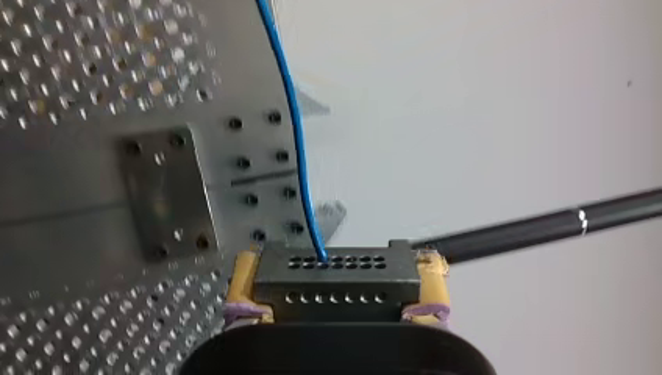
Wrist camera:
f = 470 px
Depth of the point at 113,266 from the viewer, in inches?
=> 13.8 in
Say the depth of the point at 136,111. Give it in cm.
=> 33.5 cm
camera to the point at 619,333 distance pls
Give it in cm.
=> 47.9 cm
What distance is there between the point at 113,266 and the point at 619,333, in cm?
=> 48.0 cm
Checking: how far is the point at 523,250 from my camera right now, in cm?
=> 44.2 cm
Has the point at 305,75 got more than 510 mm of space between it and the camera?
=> no
